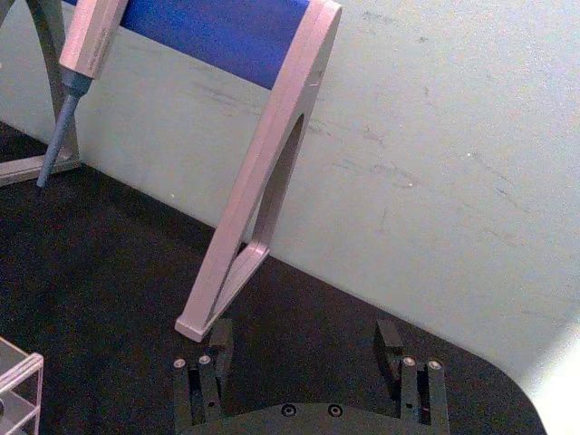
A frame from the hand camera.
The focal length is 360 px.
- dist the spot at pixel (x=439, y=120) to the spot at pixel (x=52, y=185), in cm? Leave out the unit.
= 44
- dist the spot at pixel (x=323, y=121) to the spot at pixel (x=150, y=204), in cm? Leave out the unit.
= 24
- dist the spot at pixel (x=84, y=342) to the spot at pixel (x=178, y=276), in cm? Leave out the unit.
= 11
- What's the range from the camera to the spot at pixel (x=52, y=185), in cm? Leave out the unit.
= 42
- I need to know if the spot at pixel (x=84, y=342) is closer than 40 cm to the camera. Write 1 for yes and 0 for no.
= 1
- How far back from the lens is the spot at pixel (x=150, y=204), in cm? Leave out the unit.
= 45
